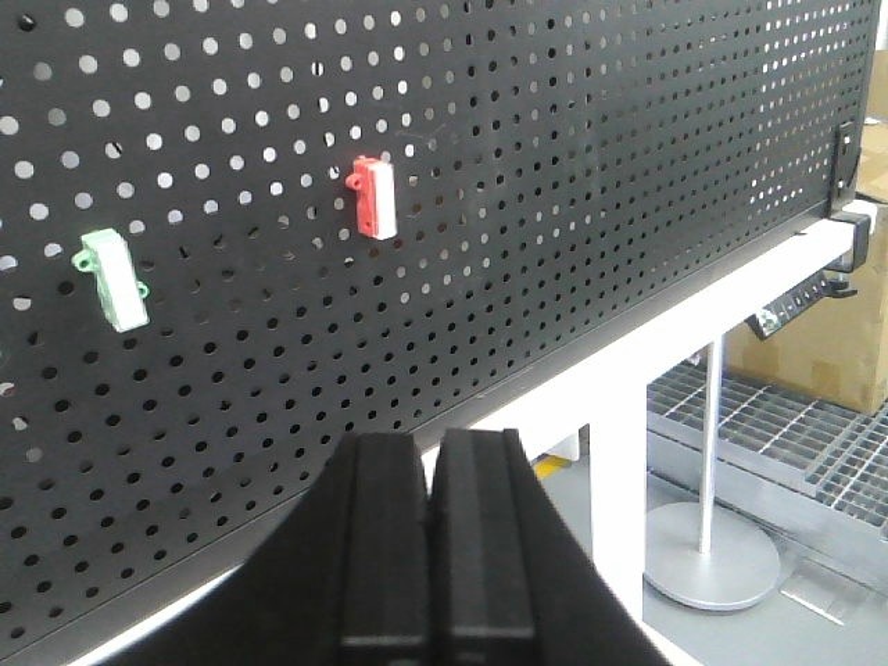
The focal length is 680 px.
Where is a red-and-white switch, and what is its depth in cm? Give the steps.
Location: (376, 194)
Opposite edges: (368, 156), (373, 238)
Span in the image = √((373 − 368)² + (238 − 156)²) = 82 px
True span ≈ 3.9 cm
Depth = focal length × true span ÷ span in the image = 680 × 3.9 ÷ 82 = 32.3 cm
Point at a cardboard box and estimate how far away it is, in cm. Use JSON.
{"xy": [833, 366], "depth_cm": 140.0}
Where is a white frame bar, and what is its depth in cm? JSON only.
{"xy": [694, 312], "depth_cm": 56.3}
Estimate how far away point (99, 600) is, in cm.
31.3
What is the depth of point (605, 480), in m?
0.568
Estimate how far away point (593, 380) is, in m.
0.492
